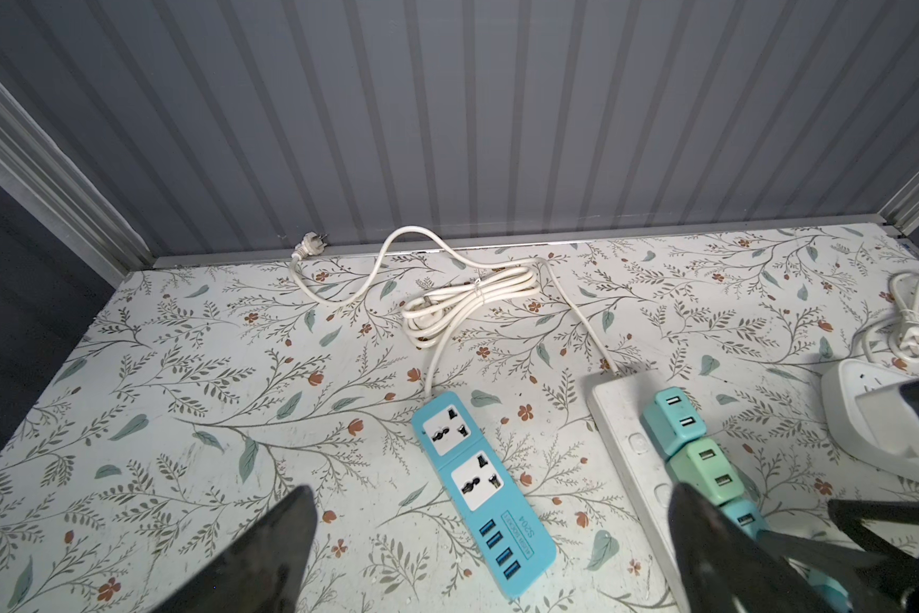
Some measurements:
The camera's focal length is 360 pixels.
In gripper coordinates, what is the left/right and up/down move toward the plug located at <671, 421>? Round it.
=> right 15 centimetres; down 12 centimetres
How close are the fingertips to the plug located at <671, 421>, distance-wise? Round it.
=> about 24 centimetres
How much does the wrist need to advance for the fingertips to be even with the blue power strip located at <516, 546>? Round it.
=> about 10 centimetres
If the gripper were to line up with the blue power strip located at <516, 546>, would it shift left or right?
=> right
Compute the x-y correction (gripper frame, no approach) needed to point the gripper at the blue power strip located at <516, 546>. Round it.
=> right 2 centimetres; down 19 centimetres
